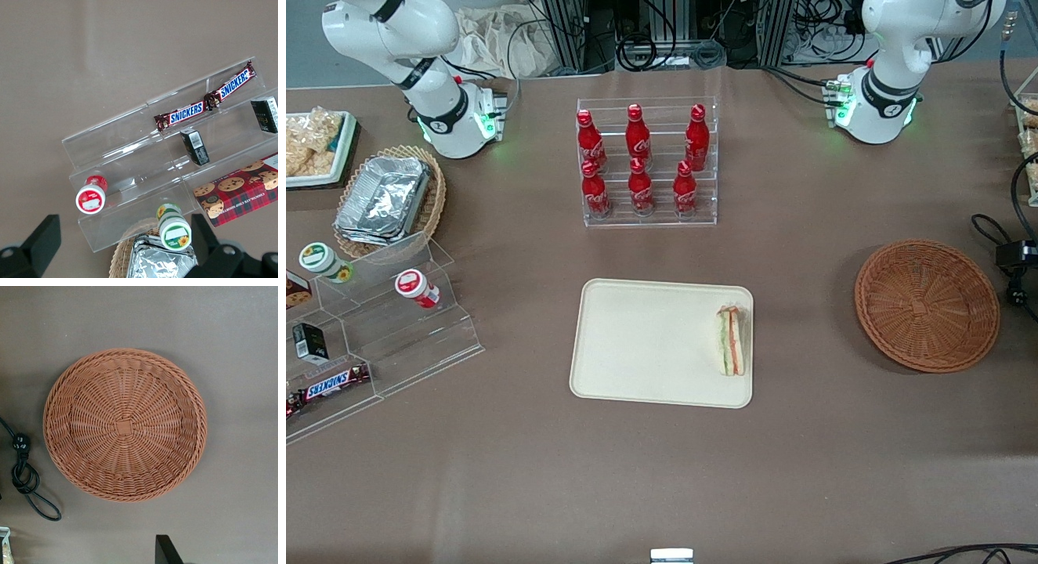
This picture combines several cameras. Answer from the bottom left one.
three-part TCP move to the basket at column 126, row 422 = Right by 3 centimeters; up by 3 centimeters; forward by 35 centimeters.
